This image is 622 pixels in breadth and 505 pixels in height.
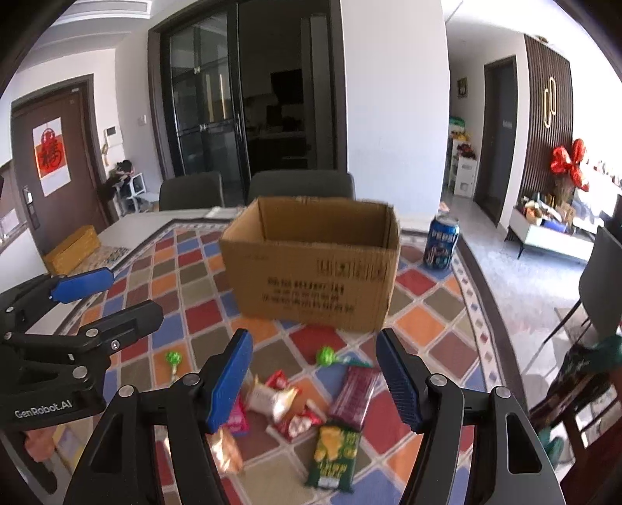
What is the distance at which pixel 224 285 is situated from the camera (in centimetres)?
45.6

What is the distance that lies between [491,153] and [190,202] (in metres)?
3.54

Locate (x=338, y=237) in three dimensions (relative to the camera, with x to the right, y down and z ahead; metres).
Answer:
(0.042, -0.053, 0.419)

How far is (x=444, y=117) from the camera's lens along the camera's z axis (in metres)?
1.02

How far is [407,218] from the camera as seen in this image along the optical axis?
67.4 centimetres

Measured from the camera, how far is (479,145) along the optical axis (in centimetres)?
241.8

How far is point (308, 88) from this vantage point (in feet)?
4.22

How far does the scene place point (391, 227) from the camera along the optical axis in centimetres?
33.2

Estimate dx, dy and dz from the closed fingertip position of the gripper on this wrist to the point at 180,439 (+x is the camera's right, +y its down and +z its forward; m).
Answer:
(-0.038, 0.011, -0.083)

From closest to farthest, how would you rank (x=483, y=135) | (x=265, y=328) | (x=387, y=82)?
1. (x=265, y=328)
2. (x=387, y=82)
3. (x=483, y=135)

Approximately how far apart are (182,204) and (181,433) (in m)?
1.09

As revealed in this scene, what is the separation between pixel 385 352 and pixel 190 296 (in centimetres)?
43.3

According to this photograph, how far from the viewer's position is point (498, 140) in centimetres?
206.7

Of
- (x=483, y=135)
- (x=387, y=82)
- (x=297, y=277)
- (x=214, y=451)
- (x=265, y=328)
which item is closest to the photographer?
(x=214, y=451)

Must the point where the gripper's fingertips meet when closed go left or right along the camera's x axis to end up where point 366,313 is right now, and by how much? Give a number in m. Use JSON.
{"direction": "right", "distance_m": 0.070}

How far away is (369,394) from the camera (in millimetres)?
260

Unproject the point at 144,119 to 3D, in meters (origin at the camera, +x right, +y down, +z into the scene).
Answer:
(-1.452, -1.267, 1.354)

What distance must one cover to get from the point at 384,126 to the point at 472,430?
1.40m

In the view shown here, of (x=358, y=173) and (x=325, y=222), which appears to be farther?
(x=358, y=173)

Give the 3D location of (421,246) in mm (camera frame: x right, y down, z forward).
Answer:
(260, -50, 539)

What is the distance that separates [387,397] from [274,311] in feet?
0.68

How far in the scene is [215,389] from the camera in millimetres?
71

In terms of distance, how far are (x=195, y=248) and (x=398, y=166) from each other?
3.935 ft

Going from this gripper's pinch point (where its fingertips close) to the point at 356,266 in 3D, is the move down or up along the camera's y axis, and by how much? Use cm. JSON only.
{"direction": "up", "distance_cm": 3.8}

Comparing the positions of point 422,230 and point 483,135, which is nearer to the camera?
point 422,230

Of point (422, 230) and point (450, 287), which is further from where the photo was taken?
point (422, 230)

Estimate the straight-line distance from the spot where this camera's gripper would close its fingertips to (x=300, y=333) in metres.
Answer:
0.24
